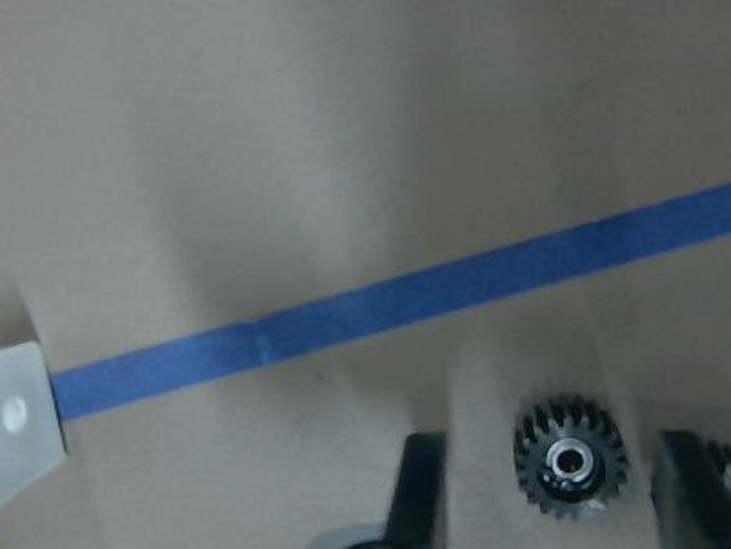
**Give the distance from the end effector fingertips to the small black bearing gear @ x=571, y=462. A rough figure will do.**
Approx. 0.01 metres.

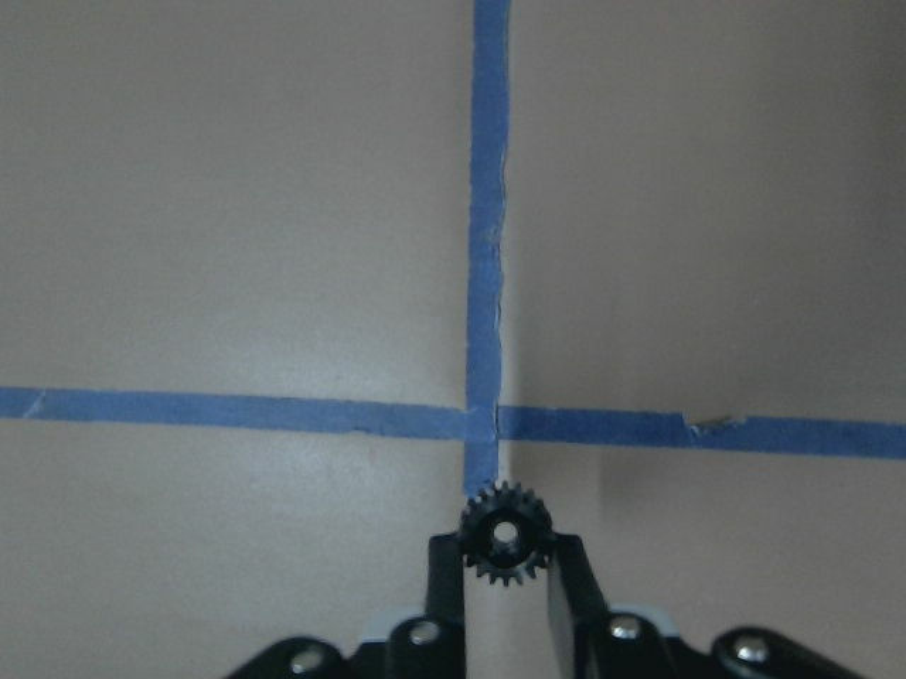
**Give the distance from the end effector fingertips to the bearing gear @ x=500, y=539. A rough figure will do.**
Approx. 0.01 metres.

